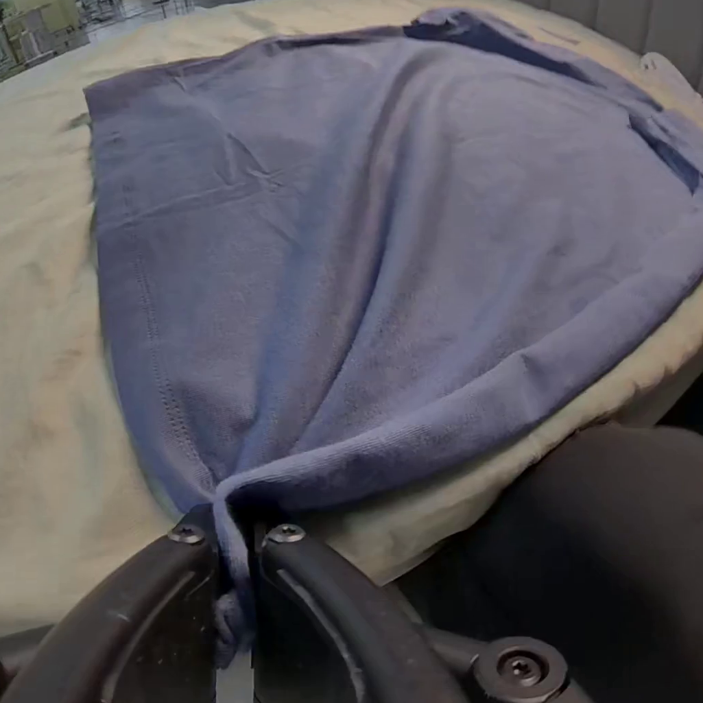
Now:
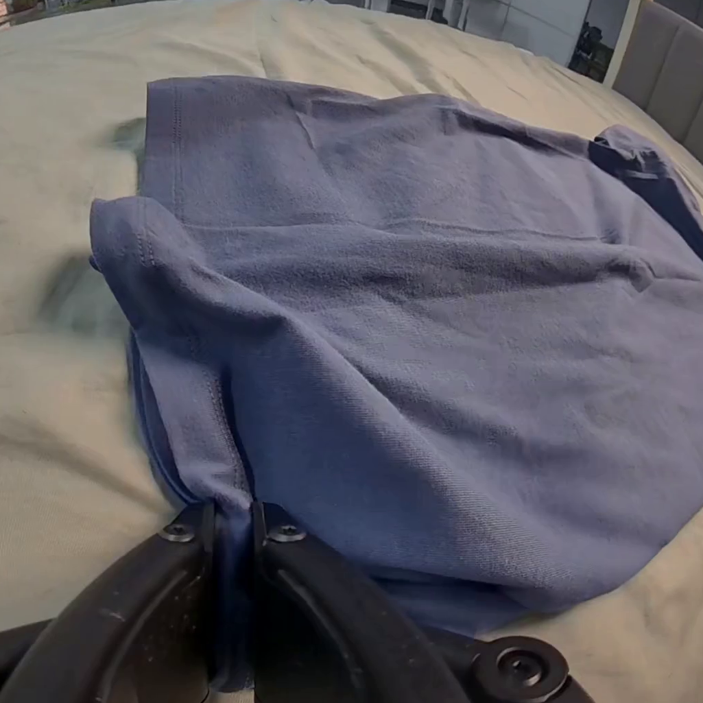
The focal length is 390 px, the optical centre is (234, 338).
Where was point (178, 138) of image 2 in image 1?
[108, 107]
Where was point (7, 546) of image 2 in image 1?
[52, 250]
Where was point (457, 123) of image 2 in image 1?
[279, 48]
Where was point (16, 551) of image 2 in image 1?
[57, 249]
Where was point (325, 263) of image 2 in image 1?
[187, 120]
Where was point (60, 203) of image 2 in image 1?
[51, 155]
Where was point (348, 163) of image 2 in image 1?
[202, 86]
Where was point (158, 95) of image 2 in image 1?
[91, 91]
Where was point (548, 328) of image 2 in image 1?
[326, 106]
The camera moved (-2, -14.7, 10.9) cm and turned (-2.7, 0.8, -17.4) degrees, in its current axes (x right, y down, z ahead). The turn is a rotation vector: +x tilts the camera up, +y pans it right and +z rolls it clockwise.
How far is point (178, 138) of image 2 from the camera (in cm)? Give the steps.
Match in image 1: (108, 107)
Lens distortion: too large to triangulate
Depth ≈ 18.3 cm
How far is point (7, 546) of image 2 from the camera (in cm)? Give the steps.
Match in image 1: (52, 250)
Lens distortion: too large to triangulate
Depth ≈ 8.9 cm
